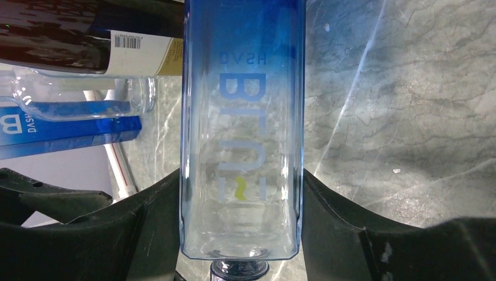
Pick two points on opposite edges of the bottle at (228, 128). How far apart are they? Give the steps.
Physical size ≈ 5.7 cm
Endpoints: (182, 128), (303, 130)
Size in pixels = √((303 − 182)² + (130 − 128)²) = 121 px
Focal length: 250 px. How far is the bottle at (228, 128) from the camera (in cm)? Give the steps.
Depth = focal length × physical size / size in pixels = 250 × 5.7 / 121 = 11.8 cm
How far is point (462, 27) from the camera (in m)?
0.127
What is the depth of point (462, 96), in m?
0.131
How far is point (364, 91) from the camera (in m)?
0.167
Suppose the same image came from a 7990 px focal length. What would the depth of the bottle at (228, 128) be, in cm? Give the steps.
Depth = focal length × physical size / size in pixels = 7990 × 5.7 / 121 = 376.4 cm
